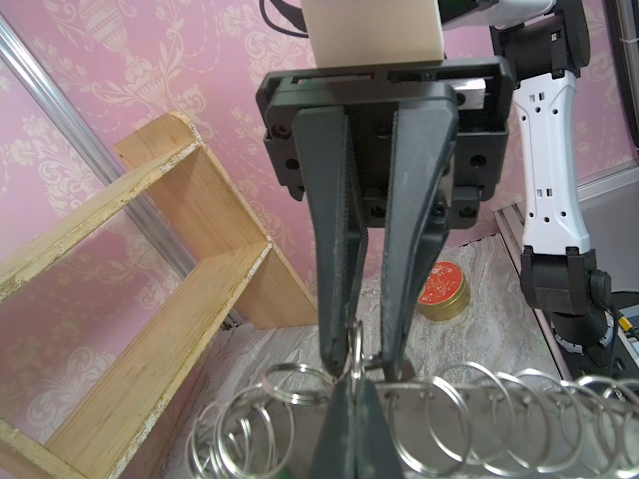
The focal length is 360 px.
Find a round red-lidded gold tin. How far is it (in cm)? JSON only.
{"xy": [444, 298], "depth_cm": 61.1}
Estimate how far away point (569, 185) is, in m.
0.401
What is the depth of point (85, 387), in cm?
63.7
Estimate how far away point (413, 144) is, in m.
0.120
